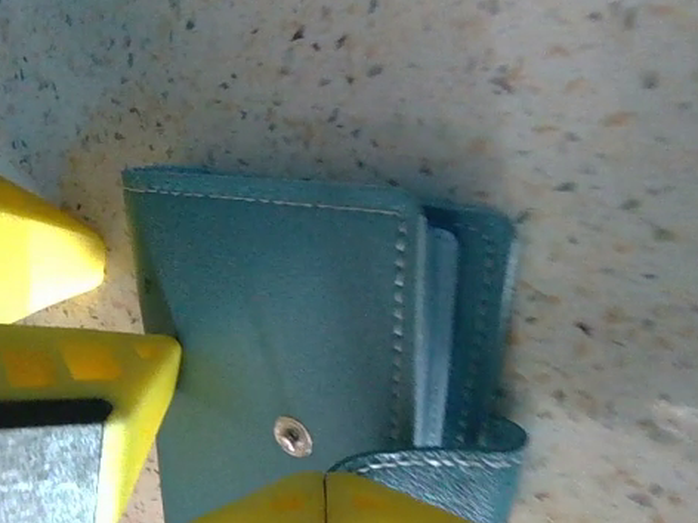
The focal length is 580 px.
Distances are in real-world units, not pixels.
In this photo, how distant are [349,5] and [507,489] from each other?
0.094 metres

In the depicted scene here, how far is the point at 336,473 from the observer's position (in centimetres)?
8.6

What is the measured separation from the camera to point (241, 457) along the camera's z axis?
12.8 centimetres

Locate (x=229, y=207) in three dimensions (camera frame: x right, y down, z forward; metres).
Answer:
(-0.023, -0.010, 0.110)

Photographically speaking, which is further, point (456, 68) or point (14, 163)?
point (14, 163)

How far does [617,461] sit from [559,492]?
0.014 m

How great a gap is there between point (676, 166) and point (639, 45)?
0.019 metres

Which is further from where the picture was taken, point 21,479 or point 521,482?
point 521,482

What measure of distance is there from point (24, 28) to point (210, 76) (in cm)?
5.9

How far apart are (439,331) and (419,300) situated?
0.012 m

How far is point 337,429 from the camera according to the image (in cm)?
11.2

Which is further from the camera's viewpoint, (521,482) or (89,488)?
(521,482)

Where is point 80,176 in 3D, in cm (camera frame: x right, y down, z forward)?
(-7.0, -2.2, 14.8)

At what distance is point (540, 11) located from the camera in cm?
9.1

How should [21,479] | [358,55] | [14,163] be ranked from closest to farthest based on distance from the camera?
[21,479] → [358,55] → [14,163]

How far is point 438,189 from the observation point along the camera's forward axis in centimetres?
10.7

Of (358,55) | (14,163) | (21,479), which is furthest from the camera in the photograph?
(14,163)

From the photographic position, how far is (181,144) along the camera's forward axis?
130 millimetres

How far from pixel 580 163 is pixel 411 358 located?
0.042 m

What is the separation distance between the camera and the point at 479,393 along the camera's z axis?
11.0 cm

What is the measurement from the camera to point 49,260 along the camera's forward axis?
0.473ft

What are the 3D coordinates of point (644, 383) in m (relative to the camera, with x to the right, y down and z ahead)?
(0.050, 0.021, 0.100)

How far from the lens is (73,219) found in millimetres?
151
